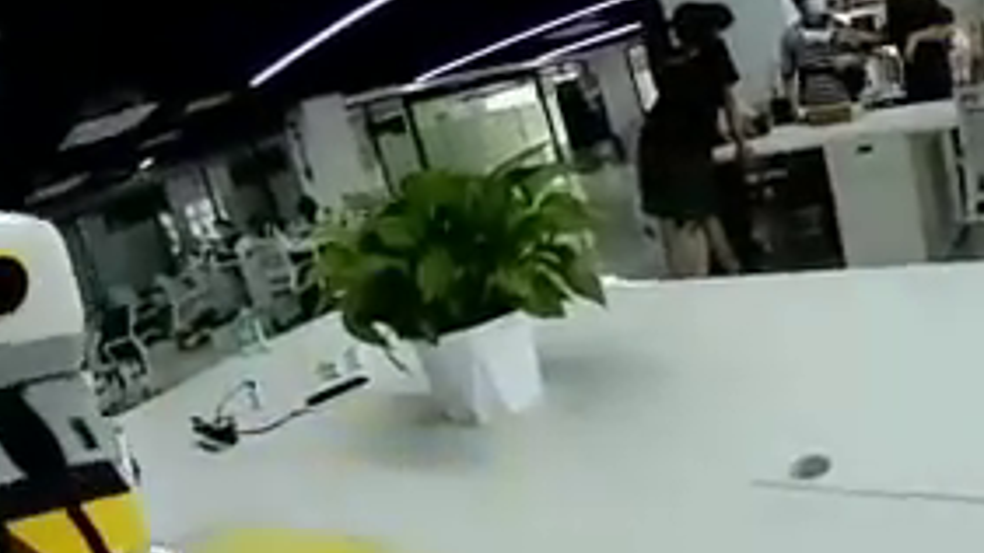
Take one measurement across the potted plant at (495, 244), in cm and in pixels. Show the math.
Real span ≈ 27.3 cm
Edge pixels: (413, 342), (558, 171)
Span in pixels = √((558 − 413)² + (342 − 171)²) = 224 px
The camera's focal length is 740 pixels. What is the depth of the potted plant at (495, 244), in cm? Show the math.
Distance from the camera = focal length × real span / span in pixels = 740 × 27.3 / 224 = 90.2 cm
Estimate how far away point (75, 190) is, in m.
4.987
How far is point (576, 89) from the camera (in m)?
5.565
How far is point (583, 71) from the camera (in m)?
5.567
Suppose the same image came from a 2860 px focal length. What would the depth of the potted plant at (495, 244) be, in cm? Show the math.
Distance from the camera = focal length × real span / span in pixels = 2860 × 27.3 / 224 = 348.6 cm
